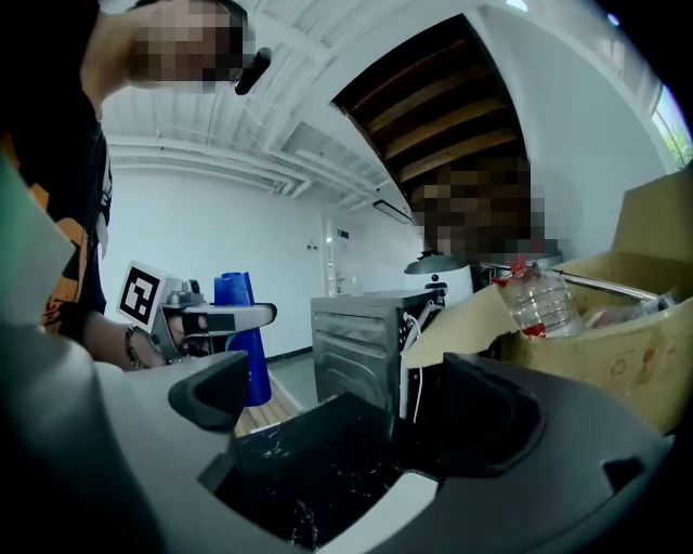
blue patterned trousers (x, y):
Blue patterned trousers not found.
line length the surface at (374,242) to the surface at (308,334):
213 cm.
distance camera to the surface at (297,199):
225 cm.
